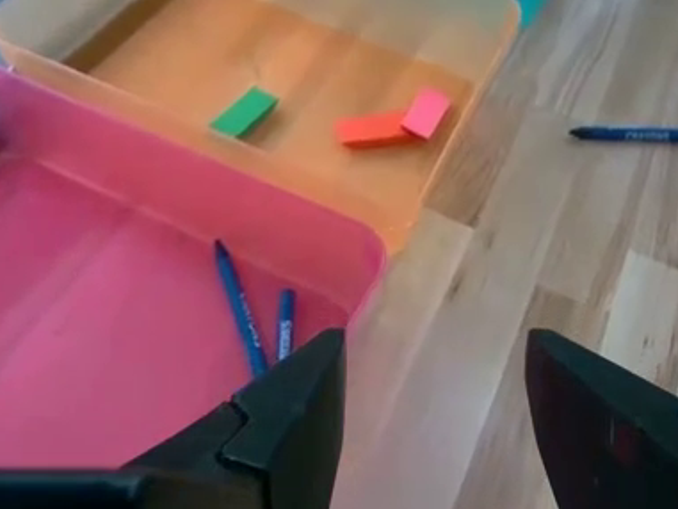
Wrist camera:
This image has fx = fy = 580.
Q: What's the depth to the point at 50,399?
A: 28.3 cm.
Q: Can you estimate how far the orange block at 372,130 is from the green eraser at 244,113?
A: Looks like 8.0 cm.
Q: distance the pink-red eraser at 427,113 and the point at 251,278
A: approx 15.4 cm
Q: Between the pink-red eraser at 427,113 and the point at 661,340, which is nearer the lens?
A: The point at 661,340 sits closer.
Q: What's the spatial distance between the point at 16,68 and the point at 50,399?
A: About 17.5 cm, straight-line.
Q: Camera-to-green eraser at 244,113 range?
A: The depth is 36.5 cm.
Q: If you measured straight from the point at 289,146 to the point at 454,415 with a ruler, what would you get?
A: About 18.9 cm.
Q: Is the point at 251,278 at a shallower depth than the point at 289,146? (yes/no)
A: yes
